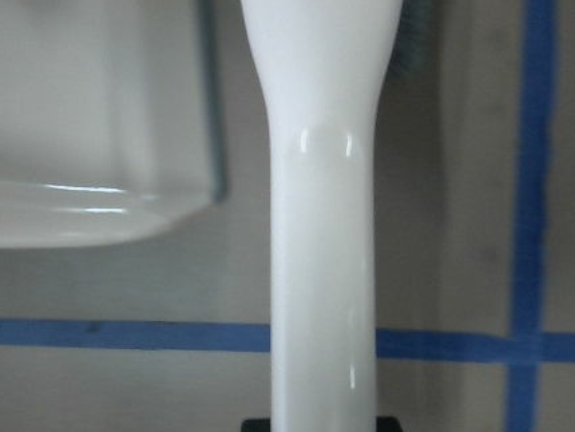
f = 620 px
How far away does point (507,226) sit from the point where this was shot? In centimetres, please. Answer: Roughly 18.8 centimetres from the viewpoint.
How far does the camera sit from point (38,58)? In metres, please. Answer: About 0.192 metres from the camera.
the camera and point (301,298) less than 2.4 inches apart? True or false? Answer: false
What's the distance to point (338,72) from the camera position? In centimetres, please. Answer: Approximately 14.1 centimetres.
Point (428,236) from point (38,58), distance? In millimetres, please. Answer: Best guess: 133 millimetres.
